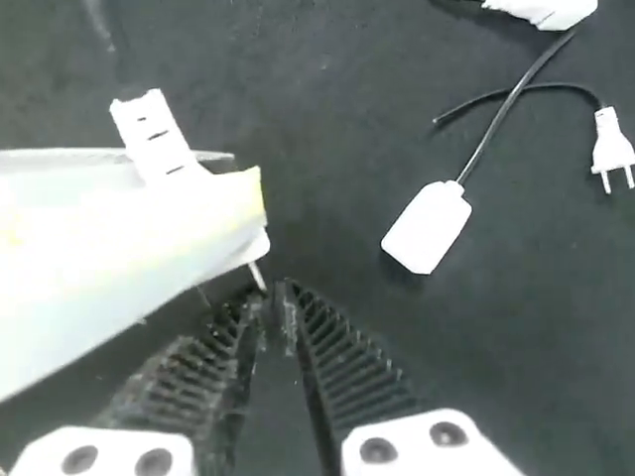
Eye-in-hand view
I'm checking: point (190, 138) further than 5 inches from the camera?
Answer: yes
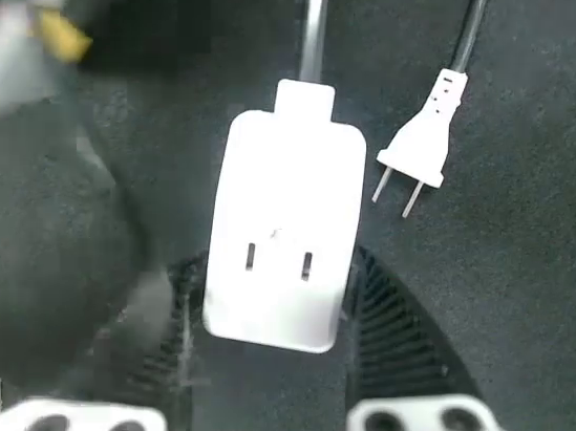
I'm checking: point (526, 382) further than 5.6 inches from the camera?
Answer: yes
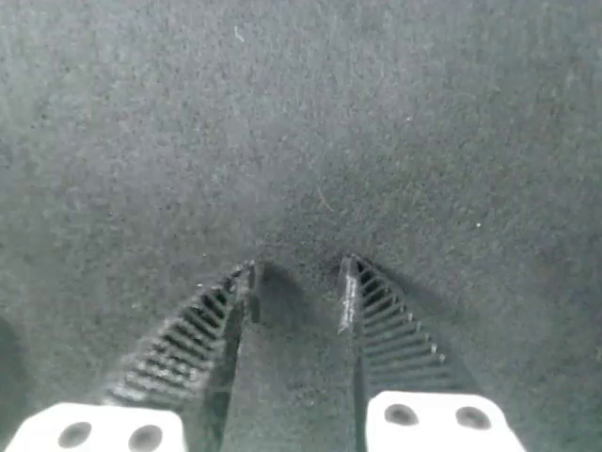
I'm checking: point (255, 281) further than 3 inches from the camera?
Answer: yes
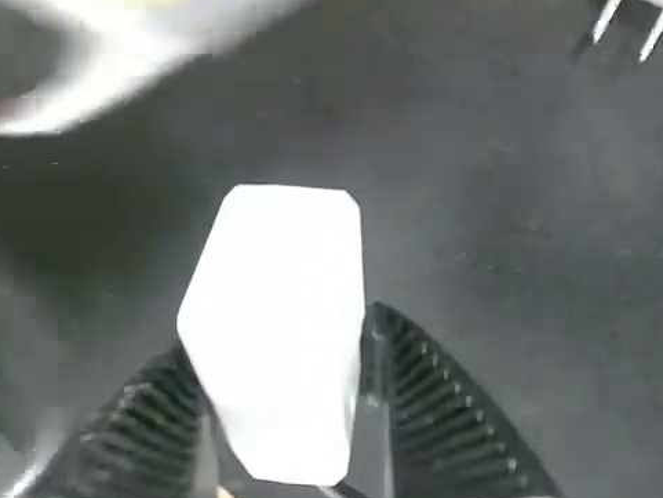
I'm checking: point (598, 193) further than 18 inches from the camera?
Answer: no
